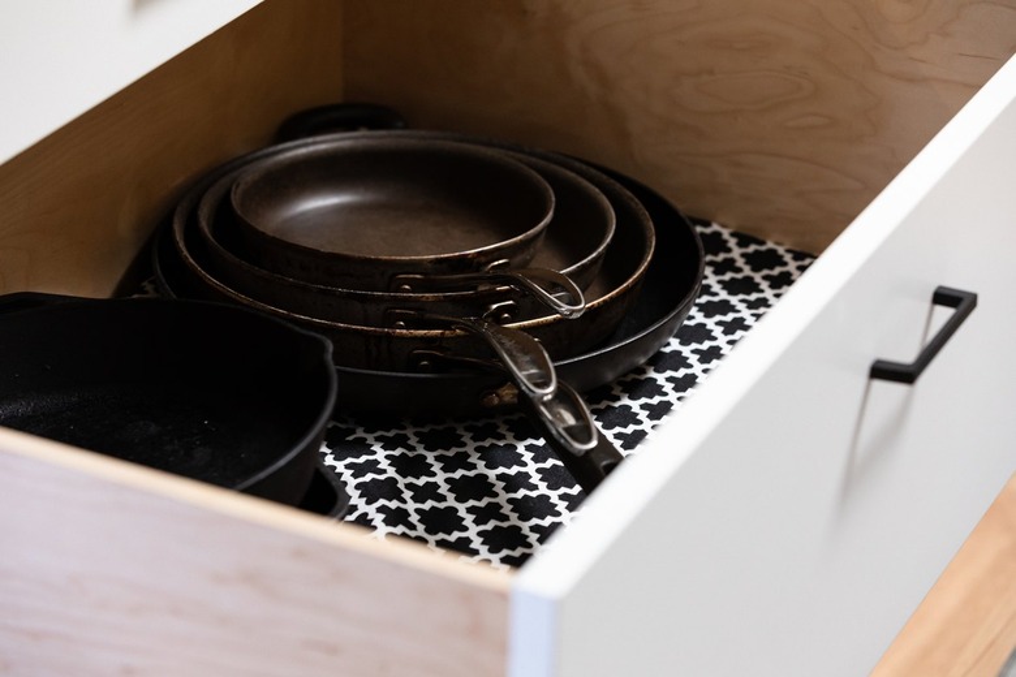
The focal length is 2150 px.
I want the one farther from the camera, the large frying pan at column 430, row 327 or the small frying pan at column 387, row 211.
small frying pan
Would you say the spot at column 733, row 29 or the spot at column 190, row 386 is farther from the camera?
spot at column 733, row 29
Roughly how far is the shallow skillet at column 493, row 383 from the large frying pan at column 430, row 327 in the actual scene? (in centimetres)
5
